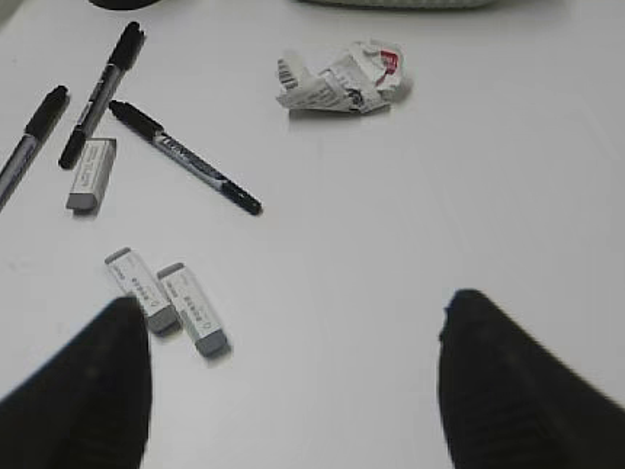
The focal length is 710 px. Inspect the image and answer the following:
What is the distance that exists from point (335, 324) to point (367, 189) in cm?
9.2

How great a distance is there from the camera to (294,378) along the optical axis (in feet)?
1.185

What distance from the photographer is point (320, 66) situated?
0.491 meters

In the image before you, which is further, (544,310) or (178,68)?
(178,68)

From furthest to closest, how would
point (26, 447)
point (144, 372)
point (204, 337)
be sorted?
point (204, 337) > point (144, 372) > point (26, 447)

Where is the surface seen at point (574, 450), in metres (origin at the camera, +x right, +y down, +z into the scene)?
(0.027, 0.022, 0.076)

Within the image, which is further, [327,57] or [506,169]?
[327,57]

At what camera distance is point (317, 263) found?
398 millimetres

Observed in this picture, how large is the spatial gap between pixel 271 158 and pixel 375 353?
146 mm

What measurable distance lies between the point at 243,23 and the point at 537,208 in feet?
0.836

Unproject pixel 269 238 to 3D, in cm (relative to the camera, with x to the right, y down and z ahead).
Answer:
(-2.5, 0.2, 41.0)

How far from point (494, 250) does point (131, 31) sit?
30.4 centimetres

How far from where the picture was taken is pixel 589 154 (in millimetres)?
431

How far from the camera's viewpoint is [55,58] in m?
0.512

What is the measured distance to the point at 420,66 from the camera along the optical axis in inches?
19.10

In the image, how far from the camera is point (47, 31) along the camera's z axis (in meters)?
0.531

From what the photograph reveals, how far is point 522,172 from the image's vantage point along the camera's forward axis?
42.6cm

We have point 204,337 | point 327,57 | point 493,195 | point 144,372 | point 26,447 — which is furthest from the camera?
point 327,57

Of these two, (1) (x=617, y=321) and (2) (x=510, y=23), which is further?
(2) (x=510, y=23)

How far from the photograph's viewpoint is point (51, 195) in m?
0.438

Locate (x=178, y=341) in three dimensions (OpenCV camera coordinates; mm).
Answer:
(-70, 56, 376)

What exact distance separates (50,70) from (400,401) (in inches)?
13.39
